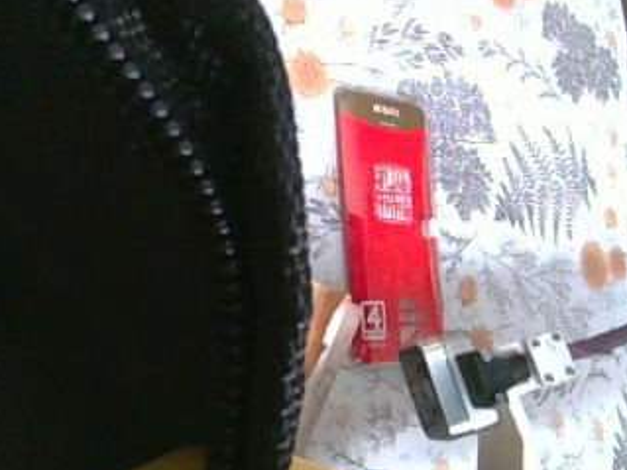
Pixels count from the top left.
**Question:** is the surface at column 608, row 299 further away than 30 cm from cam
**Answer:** Yes.

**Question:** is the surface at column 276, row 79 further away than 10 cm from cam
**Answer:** No.

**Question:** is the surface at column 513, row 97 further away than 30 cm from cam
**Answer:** Yes.

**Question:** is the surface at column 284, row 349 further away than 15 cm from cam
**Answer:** No.

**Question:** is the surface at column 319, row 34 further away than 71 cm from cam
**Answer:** No.

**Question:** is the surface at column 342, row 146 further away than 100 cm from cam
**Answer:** No.

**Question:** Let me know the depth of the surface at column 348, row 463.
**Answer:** Approx. 43.3 cm.

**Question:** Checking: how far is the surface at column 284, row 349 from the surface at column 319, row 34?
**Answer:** Approx. 42.3 cm.

